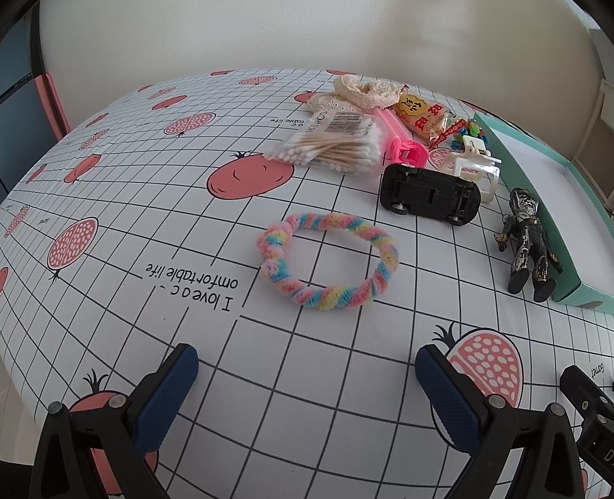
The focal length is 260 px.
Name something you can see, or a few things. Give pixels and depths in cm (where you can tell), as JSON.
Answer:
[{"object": "pink clip", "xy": [403, 143], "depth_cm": 19.7}, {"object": "snack packet", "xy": [424, 113], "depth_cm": 23.4}, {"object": "black toy car", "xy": [430, 193], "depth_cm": 15.6}, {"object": "black figurine", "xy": [528, 245]}, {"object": "teal box", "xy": [557, 233]}, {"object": "pastel twisted fuzzy ring", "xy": [329, 262]}]

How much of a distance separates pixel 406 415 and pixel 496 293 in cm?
9.4

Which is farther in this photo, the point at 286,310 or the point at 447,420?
the point at 286,310

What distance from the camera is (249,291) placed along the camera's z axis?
0.130 metres

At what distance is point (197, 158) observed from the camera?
22.0cm

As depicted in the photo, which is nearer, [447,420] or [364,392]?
[447,420]

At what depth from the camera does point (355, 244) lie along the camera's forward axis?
0.488 feet

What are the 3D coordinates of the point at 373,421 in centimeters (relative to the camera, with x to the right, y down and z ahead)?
(2.9, 7.2, 8.8)

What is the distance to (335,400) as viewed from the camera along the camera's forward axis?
0.095 m

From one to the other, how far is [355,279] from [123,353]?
0.136 m

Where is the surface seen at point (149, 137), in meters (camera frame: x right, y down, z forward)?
(-0.210, -0.157, 0.275)

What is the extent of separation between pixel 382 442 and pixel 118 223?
0.232 meters

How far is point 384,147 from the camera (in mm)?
191

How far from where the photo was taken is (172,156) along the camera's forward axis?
0.752ft

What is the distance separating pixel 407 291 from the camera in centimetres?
12.8

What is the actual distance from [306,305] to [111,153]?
13.82 inches

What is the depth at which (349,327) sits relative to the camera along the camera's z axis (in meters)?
0.117

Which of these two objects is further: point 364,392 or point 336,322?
point 336,322
